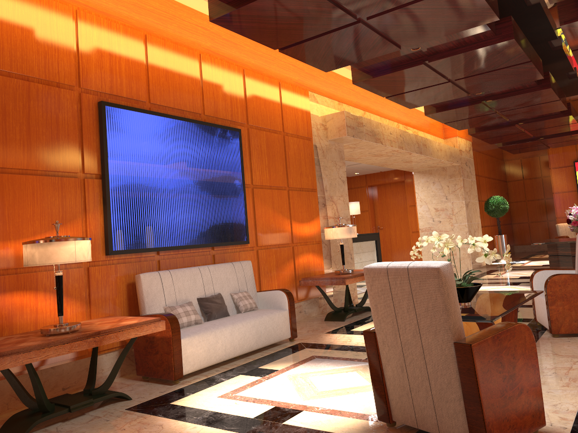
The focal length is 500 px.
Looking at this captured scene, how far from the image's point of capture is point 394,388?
281 cm

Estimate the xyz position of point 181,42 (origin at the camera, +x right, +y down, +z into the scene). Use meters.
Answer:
(-1.24, -1.78, 5.77)

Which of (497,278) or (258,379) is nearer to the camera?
(258,379)

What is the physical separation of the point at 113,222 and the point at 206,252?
51.8 inches

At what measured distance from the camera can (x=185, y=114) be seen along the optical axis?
568 cm

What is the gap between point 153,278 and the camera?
15.4 ft

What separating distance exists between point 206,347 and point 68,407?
128 cm

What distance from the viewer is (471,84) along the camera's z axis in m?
7.69

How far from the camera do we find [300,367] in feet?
14.5

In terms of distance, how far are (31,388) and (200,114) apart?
10.8 ft

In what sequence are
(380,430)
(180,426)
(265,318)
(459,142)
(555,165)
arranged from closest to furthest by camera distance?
(380,430)
(180,426)
(265,318)
(459,142)
(555,165)

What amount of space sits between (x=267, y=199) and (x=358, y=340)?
226 centimetres

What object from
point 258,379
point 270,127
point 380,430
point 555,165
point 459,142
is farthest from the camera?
point 555,165

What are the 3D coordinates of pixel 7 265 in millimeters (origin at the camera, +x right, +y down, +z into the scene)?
(-2193, 536, 3898)

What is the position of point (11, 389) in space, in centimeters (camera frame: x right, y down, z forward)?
(-214, 149, 386)

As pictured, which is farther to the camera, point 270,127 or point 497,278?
point 497,278

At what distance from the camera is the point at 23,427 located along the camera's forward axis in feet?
10.8

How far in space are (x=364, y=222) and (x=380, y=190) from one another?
1.15 meters

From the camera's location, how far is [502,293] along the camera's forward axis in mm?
4558

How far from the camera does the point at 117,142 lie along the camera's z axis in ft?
15.8

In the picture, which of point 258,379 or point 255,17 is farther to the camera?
point 255,17

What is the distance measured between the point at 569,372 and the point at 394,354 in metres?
1.77

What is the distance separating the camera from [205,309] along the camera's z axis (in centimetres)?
500
